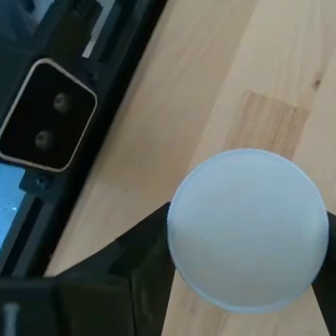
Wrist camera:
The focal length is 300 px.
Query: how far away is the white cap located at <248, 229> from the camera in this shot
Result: ~0.078m
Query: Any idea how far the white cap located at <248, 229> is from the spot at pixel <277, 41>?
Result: ~0.118m
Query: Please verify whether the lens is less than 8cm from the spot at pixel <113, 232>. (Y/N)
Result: N
